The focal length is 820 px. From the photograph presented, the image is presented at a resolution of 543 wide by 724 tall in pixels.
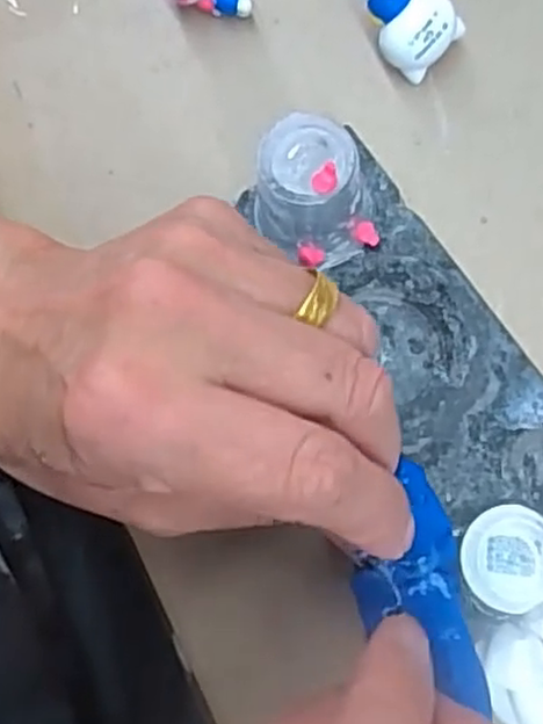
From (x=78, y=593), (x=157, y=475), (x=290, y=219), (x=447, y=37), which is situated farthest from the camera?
(x=78, y=593)

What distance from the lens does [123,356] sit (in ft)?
0.533

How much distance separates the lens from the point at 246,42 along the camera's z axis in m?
0.281

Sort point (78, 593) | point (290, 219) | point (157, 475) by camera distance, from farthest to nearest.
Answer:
point (78, 593)
point (290, 219)
point (157, 475)

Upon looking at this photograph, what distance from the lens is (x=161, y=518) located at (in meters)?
0.195

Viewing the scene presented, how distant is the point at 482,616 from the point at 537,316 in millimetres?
96

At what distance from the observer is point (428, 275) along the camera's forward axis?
0.797 feet

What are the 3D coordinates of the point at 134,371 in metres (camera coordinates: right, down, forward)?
(-0.027, 0.002, 0.162)

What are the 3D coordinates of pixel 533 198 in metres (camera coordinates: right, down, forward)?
(0.086, -0.054, 0.264)

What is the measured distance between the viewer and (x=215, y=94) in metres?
0.278

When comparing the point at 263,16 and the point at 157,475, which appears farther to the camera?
the point at 263,16

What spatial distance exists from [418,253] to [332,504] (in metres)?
0.105

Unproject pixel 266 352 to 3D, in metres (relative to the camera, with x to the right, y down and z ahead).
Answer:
(-0.001, -0.002, 0.170)

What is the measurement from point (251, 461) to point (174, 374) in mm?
23

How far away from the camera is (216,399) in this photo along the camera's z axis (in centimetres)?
16.6

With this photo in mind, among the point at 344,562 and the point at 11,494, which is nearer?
the point at 344,562

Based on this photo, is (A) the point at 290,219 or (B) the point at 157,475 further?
(A) the point at 290,219

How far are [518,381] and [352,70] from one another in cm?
12.1

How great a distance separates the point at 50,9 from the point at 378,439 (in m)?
0.209

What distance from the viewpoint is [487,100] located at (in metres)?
0.270

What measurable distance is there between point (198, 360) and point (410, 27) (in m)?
0.149

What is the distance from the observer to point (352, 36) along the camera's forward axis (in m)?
0.278

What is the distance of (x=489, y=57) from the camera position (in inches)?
10.80
